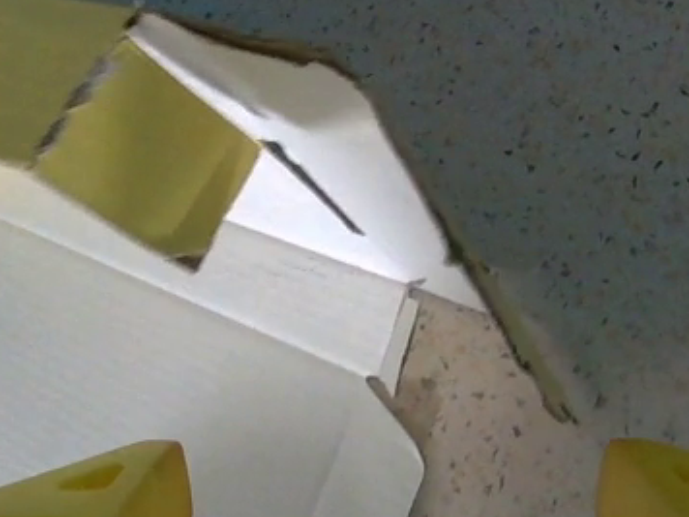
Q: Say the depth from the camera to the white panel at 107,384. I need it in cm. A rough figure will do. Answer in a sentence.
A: The depth of the white panel at 107,384 is 26 cm.
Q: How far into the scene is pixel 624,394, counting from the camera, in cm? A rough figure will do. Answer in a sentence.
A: The distance from the camera to pixel 624,394 is 19 cm.
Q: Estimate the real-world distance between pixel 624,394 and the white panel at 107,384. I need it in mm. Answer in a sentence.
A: In the real scene, pixel 624,394 and the white panel at 107,384 are separated by 165 mm, point to point.
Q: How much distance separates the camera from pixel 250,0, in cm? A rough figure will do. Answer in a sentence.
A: Relative to the camera, pixel 250,0 sits at a depth of 28 cm.
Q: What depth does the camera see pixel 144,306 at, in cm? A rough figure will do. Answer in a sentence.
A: Looking through the camera, pixel 144,306 is about 26 cm away.
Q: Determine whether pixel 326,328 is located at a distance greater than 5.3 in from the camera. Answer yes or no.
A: yes
